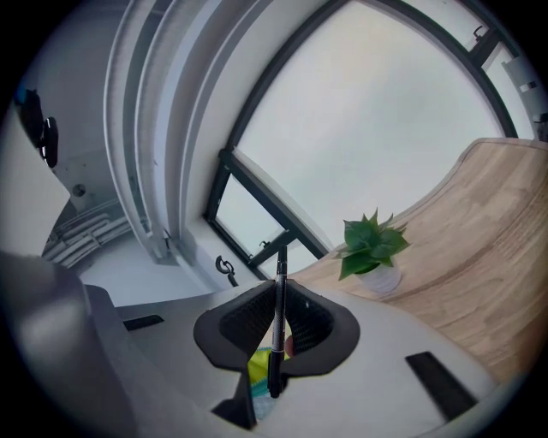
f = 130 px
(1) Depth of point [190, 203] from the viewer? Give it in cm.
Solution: Approx. 115.0 cm.
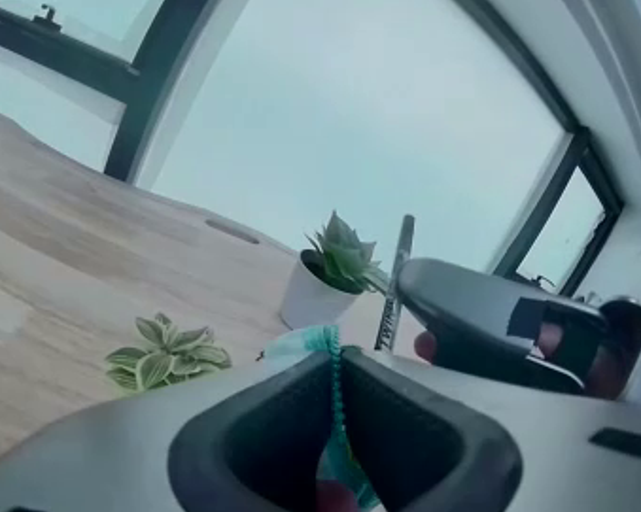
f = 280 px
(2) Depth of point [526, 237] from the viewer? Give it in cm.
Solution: Approx. 124.8 cm.
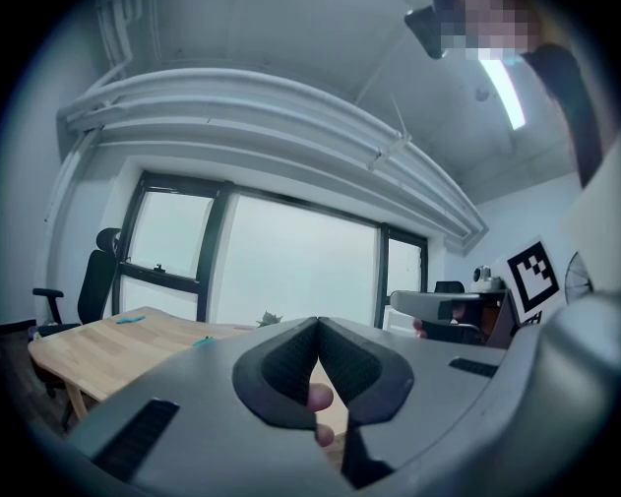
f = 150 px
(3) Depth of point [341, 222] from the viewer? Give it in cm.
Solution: Approx. 152.5 cm.
